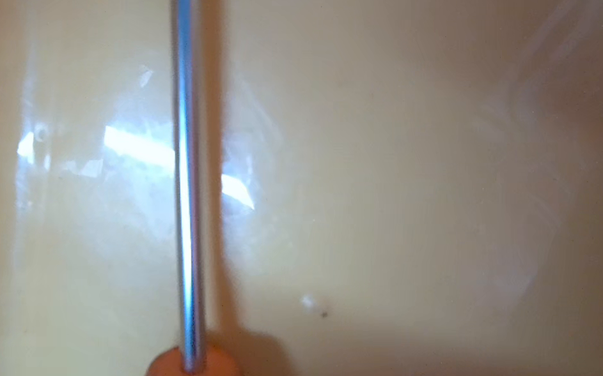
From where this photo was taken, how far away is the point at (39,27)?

I'd estimate 6.8 centimetres.

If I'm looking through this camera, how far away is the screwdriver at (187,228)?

7.5 centimetres from the camera.

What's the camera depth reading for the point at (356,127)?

About 7.8 centimetres from the camera.

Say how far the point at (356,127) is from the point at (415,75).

Estimated: 1.1 centimetres.

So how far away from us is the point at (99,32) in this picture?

Looks like 7.0 centimetres.

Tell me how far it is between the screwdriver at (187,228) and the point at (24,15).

About 4.4 centimetres, straight-line.

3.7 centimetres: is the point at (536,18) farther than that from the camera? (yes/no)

yes

